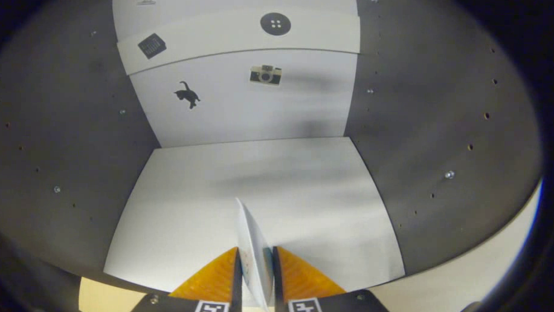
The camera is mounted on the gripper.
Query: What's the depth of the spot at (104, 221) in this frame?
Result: It's about 159 millimeters away.
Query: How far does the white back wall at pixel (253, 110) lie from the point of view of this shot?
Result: Around 297 millimeters.
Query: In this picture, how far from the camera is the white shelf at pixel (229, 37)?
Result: That's 214 millimeters.
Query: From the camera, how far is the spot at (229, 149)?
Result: Maybe 300 millimeters.
